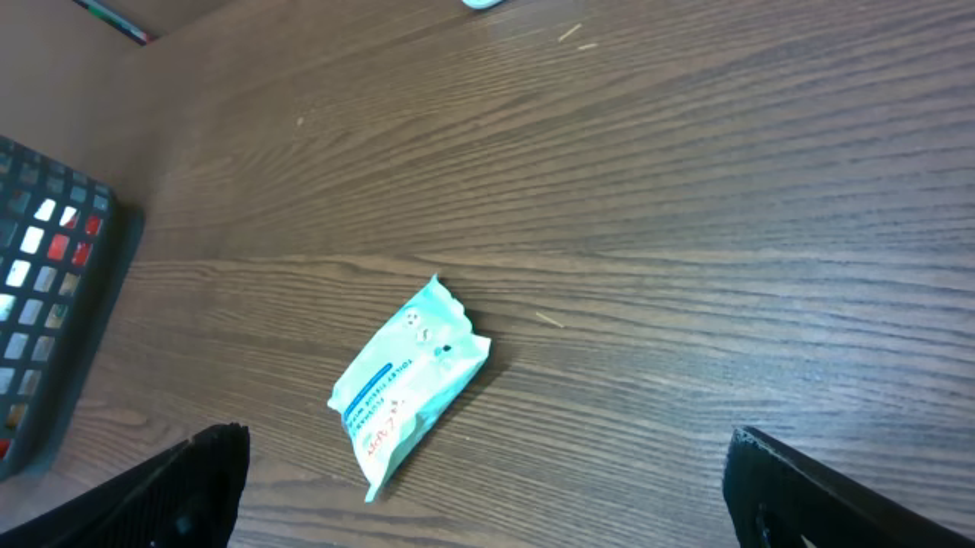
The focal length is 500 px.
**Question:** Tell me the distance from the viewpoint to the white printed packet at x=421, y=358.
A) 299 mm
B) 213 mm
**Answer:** A

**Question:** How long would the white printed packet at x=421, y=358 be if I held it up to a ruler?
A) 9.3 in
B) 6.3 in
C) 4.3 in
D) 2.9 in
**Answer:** C

